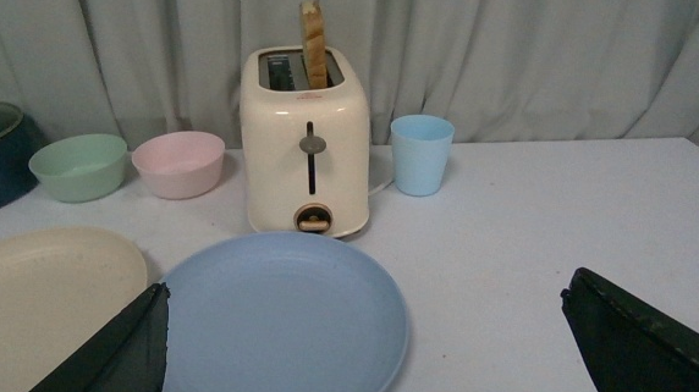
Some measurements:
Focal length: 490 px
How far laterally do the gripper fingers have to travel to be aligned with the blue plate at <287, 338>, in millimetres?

27 mm left

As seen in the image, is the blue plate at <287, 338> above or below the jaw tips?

below

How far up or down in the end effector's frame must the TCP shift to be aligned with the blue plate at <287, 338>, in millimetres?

259 mm down

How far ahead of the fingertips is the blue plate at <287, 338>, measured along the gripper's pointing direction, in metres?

0.215 m

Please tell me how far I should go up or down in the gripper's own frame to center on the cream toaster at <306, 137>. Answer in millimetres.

124 mm down

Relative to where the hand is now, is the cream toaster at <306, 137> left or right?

left

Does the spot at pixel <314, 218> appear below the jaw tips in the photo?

no

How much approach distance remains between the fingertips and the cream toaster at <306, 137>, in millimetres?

331 mm

